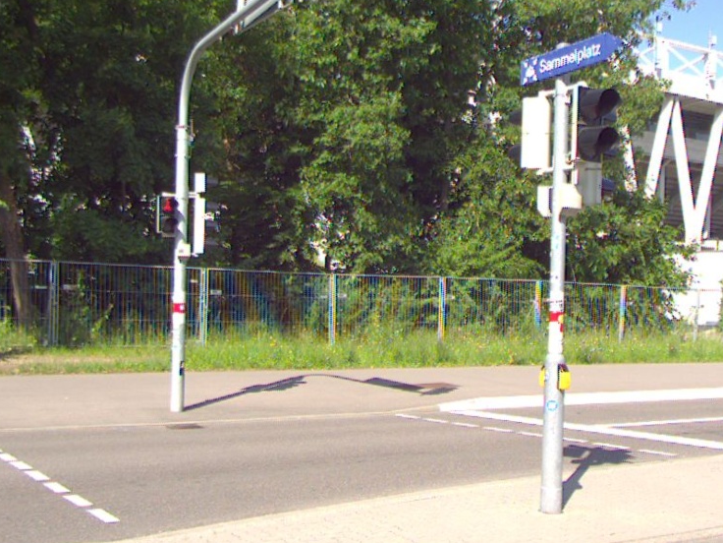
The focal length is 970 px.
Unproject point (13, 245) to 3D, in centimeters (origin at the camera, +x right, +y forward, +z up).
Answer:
(-819, 2267, 57)

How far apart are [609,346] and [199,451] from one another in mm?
17719

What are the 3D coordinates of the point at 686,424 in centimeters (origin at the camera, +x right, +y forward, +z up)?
(436, 1298, -197)

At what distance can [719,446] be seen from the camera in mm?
10594

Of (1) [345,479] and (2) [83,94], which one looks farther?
(2) [83,94]

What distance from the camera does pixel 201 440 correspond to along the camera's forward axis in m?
10.9

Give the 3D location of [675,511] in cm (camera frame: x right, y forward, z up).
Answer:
(237, 727, -174)

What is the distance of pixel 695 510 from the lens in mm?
7365

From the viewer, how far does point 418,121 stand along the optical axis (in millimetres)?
35210

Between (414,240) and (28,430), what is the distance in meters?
17.9

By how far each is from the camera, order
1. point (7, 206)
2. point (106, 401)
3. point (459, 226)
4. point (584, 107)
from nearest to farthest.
point (584, 107) < point (106, 401) < point (7, 206) < point (459, 226)

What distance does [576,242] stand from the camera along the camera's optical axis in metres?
32.3

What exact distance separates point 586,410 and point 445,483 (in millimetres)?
7250

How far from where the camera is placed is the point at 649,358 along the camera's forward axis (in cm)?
2449

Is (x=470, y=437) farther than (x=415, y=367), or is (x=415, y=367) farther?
(x=415, y=367)

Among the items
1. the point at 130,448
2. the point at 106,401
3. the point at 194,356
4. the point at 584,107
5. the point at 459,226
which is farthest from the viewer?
the point at 459,226

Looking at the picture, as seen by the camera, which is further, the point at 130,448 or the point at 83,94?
the point at 83,94

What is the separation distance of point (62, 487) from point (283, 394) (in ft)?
26.4

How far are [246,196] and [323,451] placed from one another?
1958cm

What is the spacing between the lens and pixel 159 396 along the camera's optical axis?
15.1 meters

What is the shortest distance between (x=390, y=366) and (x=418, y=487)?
11.9m

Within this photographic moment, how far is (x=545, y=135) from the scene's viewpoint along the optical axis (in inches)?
298

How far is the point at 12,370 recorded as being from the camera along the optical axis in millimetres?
16842
